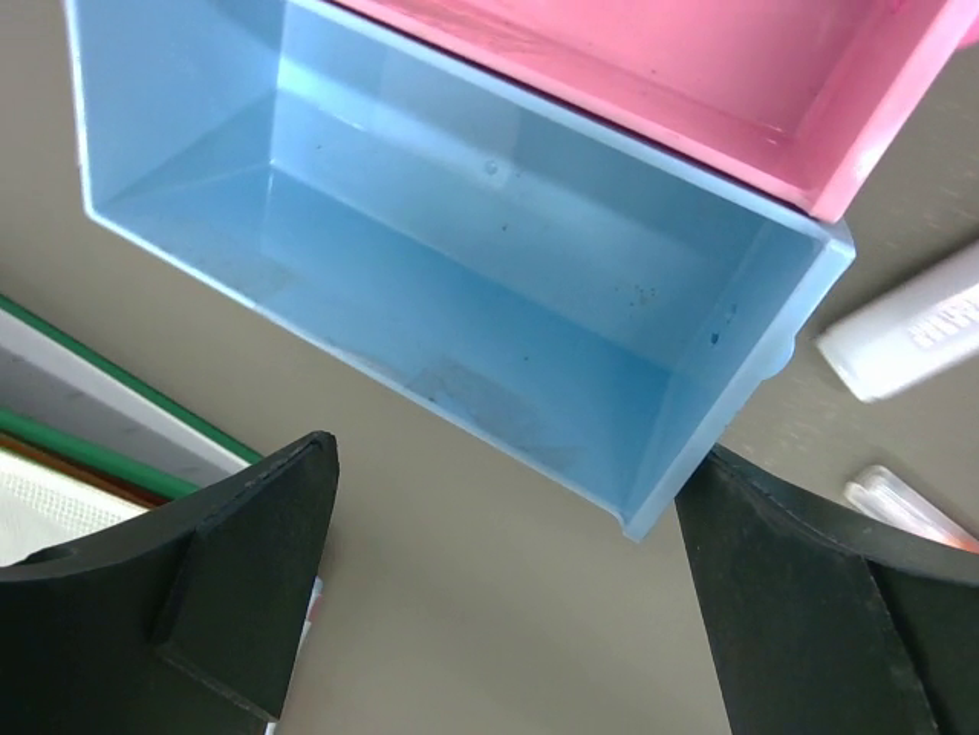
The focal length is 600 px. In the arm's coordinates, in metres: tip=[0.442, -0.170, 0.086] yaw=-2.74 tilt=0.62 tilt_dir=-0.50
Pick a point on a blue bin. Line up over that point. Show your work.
Blue bin: pixel (569, 290)
Going straight down, the gripper lands at: (576, 362)
Gap right in the picture ≈ -0.001 m
Gap up in the picture ≈ 0.025 m
Picture right, in the arm's axes = (cos(yaw), sin(yaw)) = (cos(-2.74), sin(-2.74)) = (-0.920, -0.391)
Picture up, in the arm's axes = (-sin(yaw), cos(yaw)) = (0.391, -0.920)
Move = gap right * picture right + gap up * picture up = -0.001 * (-0.920, -0.391) + 0.025 * (0.391, -0.920) = (0.011, -0.023) m
Target = tip + move = (0.442, -0.170) + (0.011, -0.023) = (0.453, -0.193) m
Length of the move = sqrt(0.011^2 + (-0.023)^2) = 0.025 m
Already lined up (within 0.02 m)? 0.025 >= 0.02, so no
